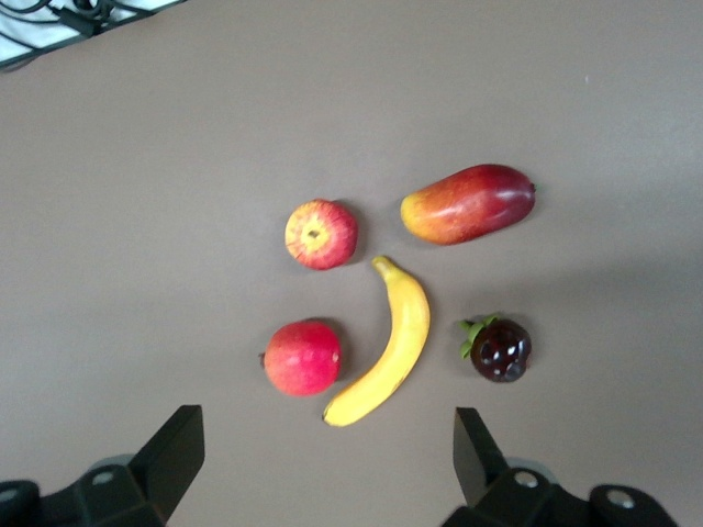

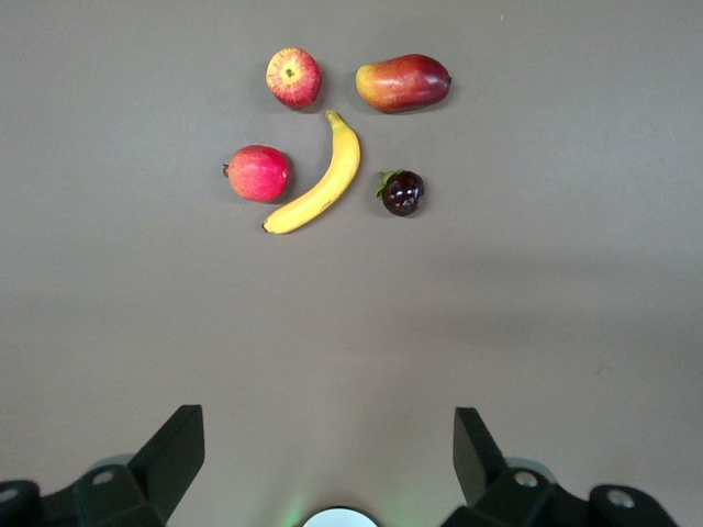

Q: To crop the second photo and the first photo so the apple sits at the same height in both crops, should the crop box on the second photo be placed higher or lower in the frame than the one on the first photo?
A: Higher
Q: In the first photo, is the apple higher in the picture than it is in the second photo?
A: No
